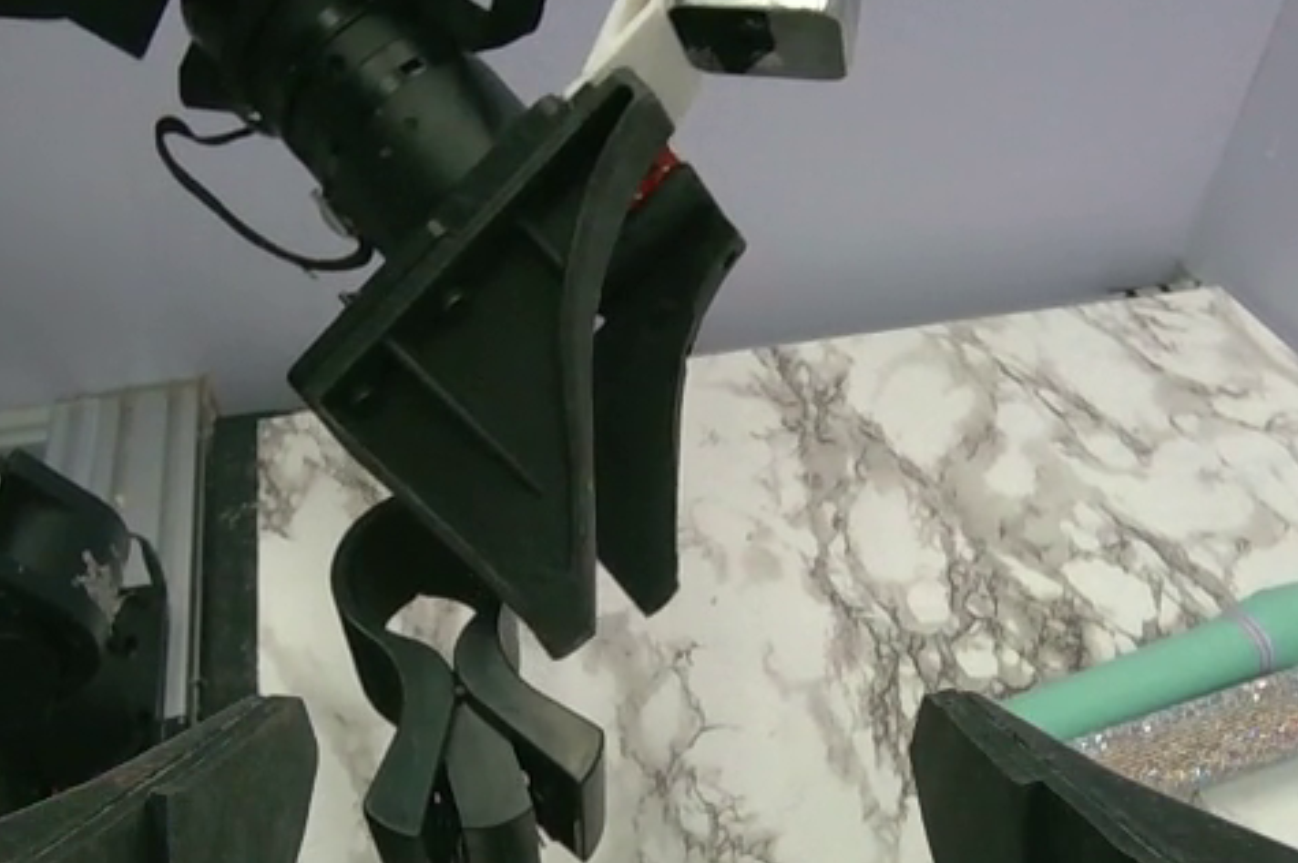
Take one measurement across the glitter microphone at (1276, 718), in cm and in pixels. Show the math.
True size ~ 3.8 cm
Edge pixels: (1263, 678), (1290, 758)
Size in pixels = sqrt((1290 - 1263)**2 + (758 - 678)**2) = 84 px
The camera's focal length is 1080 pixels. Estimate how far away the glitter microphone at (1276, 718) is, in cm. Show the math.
Depth = focal length * true size / size in pixels = 1080 * 3.8 / 84 = 48.9 cm
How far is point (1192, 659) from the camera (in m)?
0.51
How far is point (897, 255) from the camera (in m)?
0.78
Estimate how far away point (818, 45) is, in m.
0.26
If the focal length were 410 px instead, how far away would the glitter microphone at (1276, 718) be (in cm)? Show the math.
Depth = focal length * true size / size in pixels = 410 * 3.8 / 84 = 18.5 cm
